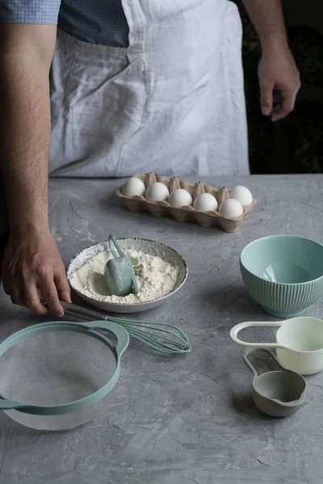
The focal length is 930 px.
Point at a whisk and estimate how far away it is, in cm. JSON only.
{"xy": [138, 330], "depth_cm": 147.8}
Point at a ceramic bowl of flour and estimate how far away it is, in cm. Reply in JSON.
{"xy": [146, 268], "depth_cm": 160.1}
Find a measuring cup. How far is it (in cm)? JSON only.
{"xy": [276, 388], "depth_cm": 135.4}
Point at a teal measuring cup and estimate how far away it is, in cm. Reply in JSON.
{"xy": [119, 272], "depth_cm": 154.8}
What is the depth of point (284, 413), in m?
1.314
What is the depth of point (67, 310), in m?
1.513
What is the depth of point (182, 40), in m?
1.942
